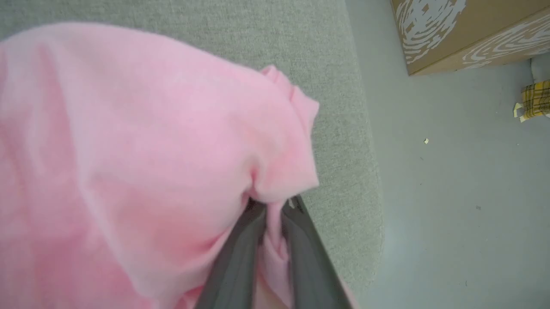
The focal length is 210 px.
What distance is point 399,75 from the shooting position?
0.529 meters

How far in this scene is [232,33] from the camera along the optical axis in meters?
0.140

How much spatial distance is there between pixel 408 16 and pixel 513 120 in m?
0.425

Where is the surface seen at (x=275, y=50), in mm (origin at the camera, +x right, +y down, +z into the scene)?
(-1, -84, 147)

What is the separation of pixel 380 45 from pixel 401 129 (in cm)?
22.5

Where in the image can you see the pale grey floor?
(451,193)

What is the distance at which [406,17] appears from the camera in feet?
1.756

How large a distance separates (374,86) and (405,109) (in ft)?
0.318

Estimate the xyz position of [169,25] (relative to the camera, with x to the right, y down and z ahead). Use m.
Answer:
(-0.068, -0.091, 0.130)

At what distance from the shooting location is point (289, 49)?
149 mm

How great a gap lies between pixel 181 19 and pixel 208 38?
0.066ft

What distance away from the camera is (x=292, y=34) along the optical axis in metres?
0.152

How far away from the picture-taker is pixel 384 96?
51.2cm

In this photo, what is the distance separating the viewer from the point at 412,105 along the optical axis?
1.701ft

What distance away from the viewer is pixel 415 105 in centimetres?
51.8

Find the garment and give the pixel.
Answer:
(129,150)
